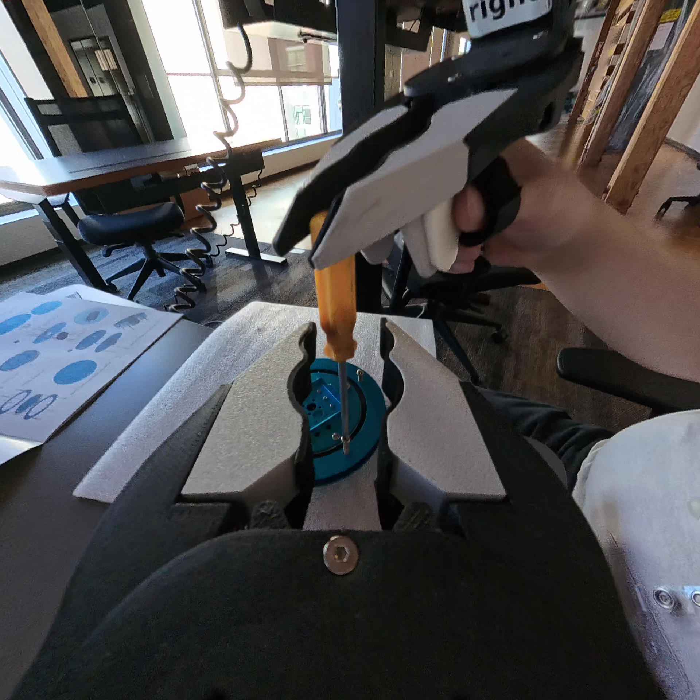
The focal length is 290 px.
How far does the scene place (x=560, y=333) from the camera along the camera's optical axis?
1.46m

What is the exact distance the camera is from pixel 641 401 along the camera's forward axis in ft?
1.29

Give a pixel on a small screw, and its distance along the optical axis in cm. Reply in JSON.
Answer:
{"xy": [345, 439], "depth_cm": 20.5}

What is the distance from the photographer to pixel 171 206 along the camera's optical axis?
1.74 metres

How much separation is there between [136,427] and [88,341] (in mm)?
189

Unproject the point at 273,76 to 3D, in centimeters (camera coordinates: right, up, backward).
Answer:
(-106.4, 382.5, -411.1)

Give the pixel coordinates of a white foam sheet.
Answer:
[212,382]

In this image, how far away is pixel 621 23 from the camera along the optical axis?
166.61 inches

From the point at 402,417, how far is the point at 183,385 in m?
0.30

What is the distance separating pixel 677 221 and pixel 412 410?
3924 mm

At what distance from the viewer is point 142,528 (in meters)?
0.06

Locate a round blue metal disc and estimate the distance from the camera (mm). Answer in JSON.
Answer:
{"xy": [373, 416], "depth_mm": 232}

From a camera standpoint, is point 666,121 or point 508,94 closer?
point 508,94

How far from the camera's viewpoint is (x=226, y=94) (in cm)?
356.7

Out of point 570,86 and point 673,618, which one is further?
point 673,618

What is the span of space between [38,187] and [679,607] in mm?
1534

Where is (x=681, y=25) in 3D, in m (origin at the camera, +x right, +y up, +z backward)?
(3.983, 3.896, -3.524)

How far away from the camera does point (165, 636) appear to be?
0.137 feet

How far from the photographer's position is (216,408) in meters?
0.09

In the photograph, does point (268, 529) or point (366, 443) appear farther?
point (366, 443)
